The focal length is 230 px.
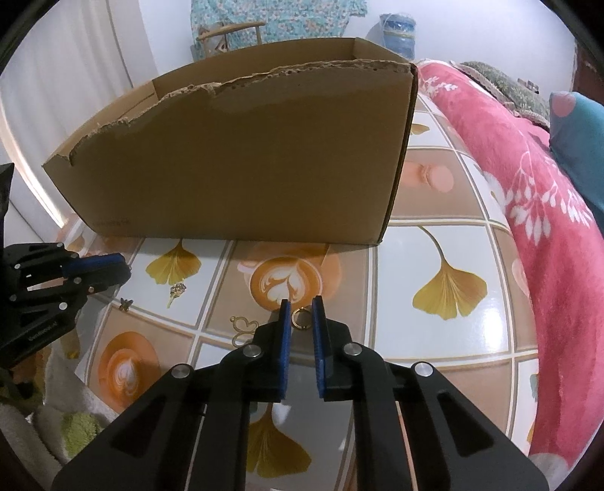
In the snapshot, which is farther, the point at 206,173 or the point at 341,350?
the point at 206,173

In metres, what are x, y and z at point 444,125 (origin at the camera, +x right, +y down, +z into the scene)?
(0.181, -0.154, 0.217)

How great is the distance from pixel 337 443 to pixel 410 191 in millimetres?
179

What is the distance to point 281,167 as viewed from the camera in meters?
0.10

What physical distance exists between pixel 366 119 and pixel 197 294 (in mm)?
139

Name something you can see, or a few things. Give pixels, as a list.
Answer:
- pink floral blanket (529,196)
- plain gold ring (301,316)

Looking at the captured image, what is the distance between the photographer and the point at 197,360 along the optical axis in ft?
0.38

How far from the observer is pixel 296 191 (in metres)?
0.12

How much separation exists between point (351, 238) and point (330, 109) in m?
0.09

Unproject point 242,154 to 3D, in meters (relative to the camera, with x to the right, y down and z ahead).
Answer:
(-0.027, -0.045, 0.100)

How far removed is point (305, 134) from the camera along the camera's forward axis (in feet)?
0.29

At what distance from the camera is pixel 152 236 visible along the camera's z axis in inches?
6.87

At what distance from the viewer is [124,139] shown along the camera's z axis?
0.295 ft

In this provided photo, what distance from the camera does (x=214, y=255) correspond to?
0.519 ft

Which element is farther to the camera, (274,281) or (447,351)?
(274,281)

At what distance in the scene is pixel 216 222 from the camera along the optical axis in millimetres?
148

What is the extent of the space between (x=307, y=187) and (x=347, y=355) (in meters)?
0.08

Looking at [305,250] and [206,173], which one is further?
[305,250]
